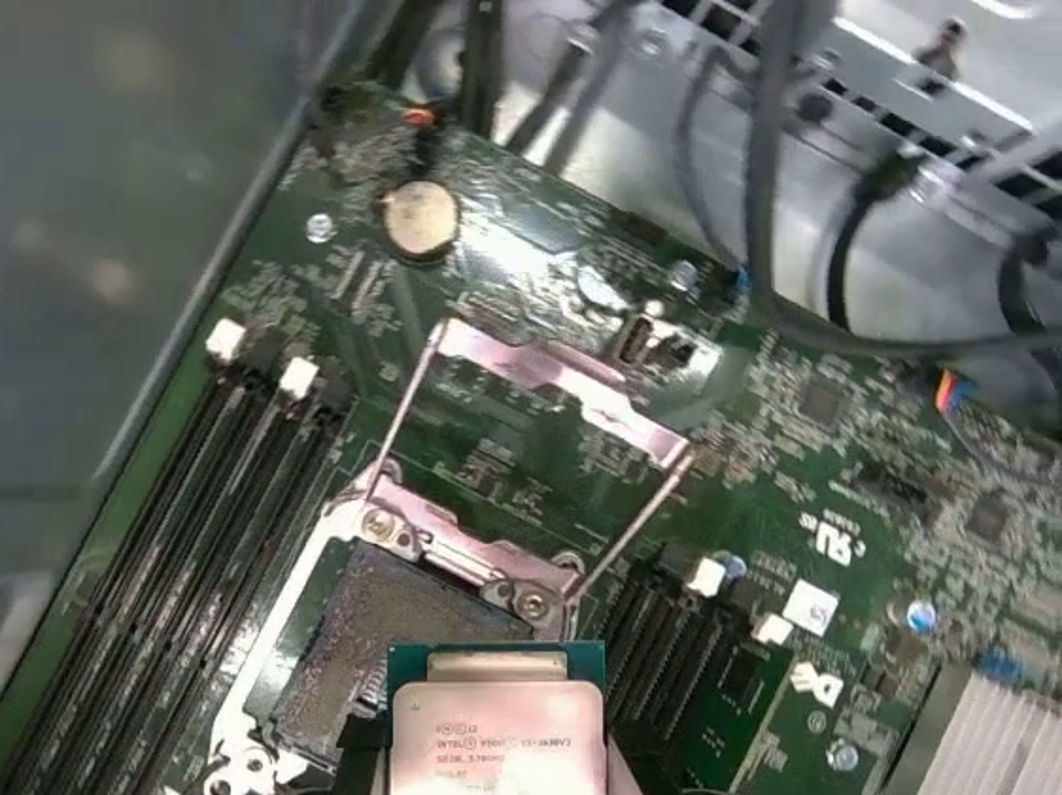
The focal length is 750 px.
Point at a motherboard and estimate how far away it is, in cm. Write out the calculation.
Location: (471, 406)
Edge pixels: (111, 494), (1027, 482)
Size in the image = √((1027 − 111)² + (494 − 482)²) = 916 px
True size ≈ 25.8 cm
Distance from the camera = focal length × true size ÷ size in the image = 750 × 25.8 ÷ 916 = 21.1 cm
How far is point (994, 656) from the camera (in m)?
0.21
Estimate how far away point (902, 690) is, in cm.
20.9
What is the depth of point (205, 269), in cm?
19.6
